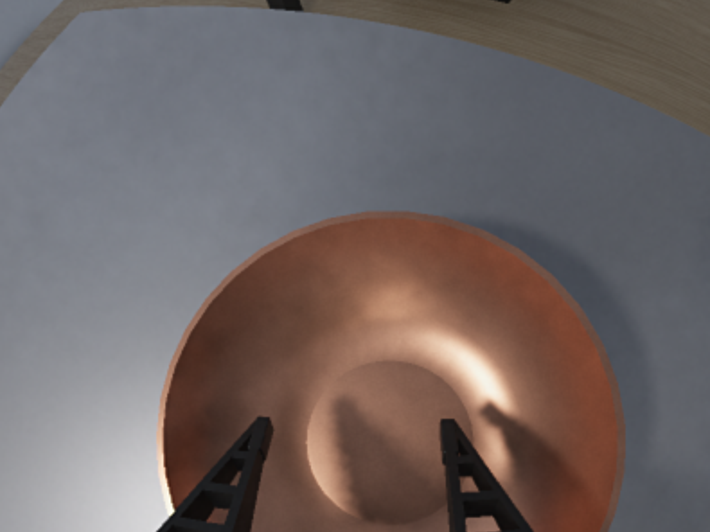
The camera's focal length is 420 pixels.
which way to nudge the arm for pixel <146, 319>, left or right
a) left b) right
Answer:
a) left
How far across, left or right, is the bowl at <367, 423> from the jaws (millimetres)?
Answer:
Right by 3 millimeters
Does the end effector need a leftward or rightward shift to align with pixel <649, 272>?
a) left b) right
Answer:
b) right
